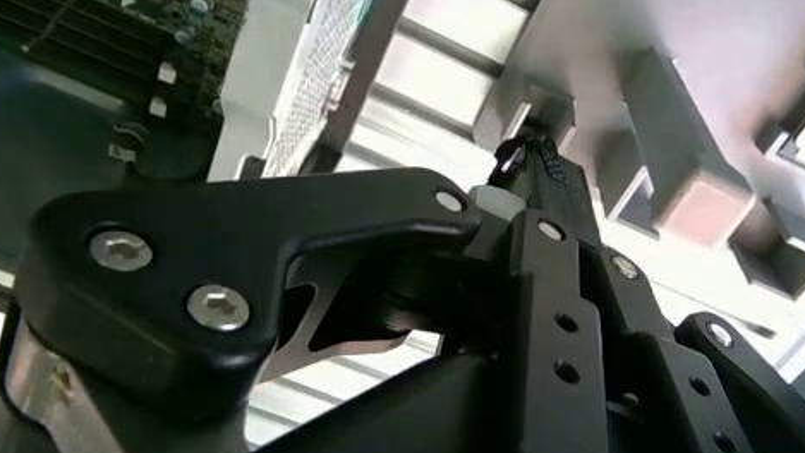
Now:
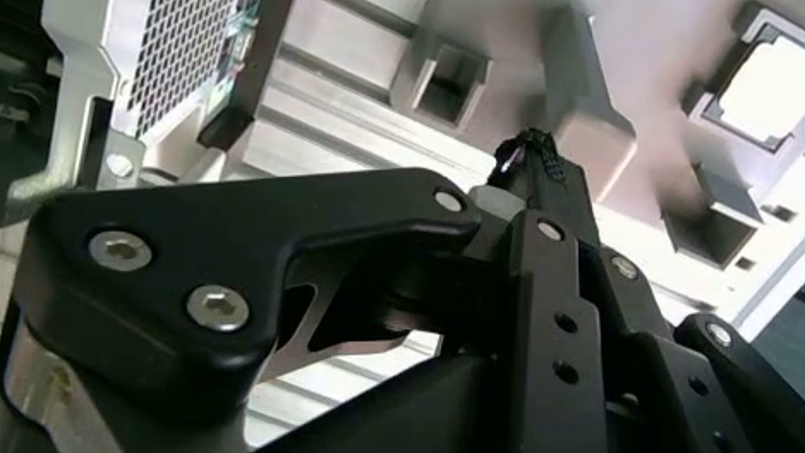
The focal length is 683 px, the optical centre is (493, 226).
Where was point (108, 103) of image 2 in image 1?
[261, 162]
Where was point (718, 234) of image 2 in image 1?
[787, 265]
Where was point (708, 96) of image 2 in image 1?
[784, 135]
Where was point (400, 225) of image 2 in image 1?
on the gripper
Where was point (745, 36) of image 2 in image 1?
out of view
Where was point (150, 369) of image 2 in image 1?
on the gripper
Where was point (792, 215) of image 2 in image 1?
out of view
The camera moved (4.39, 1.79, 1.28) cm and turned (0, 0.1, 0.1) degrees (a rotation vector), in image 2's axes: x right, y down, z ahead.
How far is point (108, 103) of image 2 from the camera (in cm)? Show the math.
Match in image 1: (261, 162)
Lens distortion: small
Without the rotation = (261, 162) rotated by (0, -0.1, -0.1) degrees = (260, 162)
Parallax in x = 260 − 108 = 152 px
Pixels from centre = 260 − 493 = -233 px
Depth = (focal length × move right − pixels from centre × move ahead) / parallax = (683 × 4.39 − (-233) × 1.28) / 152 = (2998.37 − (-298.24)) / 152 = 3296.61 / 152 = 21.7 cm
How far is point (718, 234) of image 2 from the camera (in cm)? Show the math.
Match in image 1: (787, 265)
Lens distortion: small
Without the rotation = (787, 265) rotated by (0, -0.1, -0.1) degrees = (786, 264)
Parallax in x = 786 − 718 = 68 px
Pixels from centre = 786 − 493 = 293 px
Depth = (focal length × move right − pixels from centre × move ahead) / parallax = (683 × 4.39 − 293 × 1.28) / 68 = (2998.37 − 375.04) / 68 = 2623.33 / 68 = 38.6 cm
